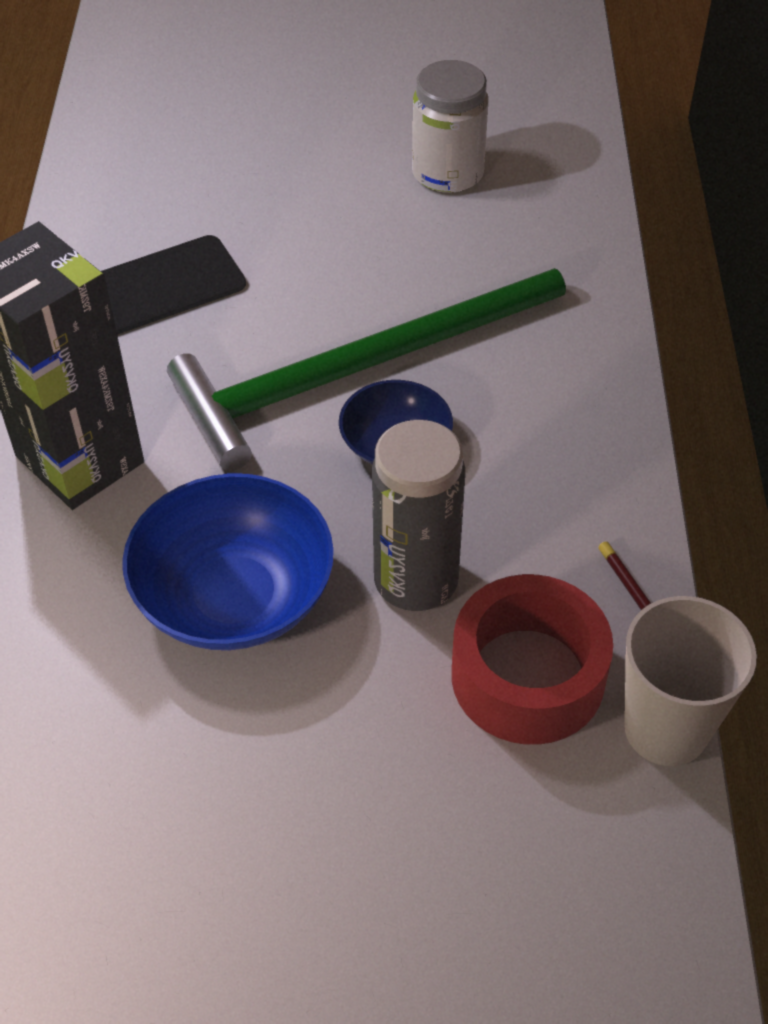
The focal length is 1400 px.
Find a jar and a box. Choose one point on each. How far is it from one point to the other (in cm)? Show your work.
Jar: pixel (417, 514), depth ≈ 91.0 cm
Box: pixel (62, 369), depth ≈ 96.3 cm
Offset in the image plane ≈ 26.2 cm
Depth offset = 96.3 − 91.0 = 5.3 cm
Total distance = √(offset in the image plane² + depth offset²) = √(26.2² + 5.3²) = 26.7 cm
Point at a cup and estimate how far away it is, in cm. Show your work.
Position in the image: (686, 668)
Opposite edges: (625, 681), (749, 681)
Apparent size = 749 − 625 = 124 px
Physical size ≈ 7.5 cm
Depth = focal length × physical size ÷ apparent size = 1400 × 7.5 ÷ 124 = 84.7 cm
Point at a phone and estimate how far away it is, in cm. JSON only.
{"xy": [171, 282], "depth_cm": 120.5}
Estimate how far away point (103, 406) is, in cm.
101.7
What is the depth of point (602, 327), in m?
1.181
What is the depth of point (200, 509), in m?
1.031
